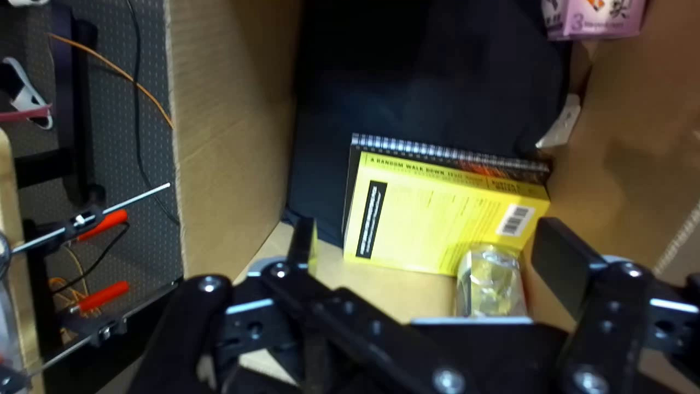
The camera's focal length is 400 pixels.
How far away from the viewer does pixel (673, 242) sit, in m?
roughly 0.243m

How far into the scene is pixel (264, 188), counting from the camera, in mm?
roughly 464mm

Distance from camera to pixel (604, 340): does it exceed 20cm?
no

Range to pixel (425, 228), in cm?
roughly 47.6cm

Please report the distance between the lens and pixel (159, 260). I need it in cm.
roughly 149.4cm

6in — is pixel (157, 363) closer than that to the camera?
yes

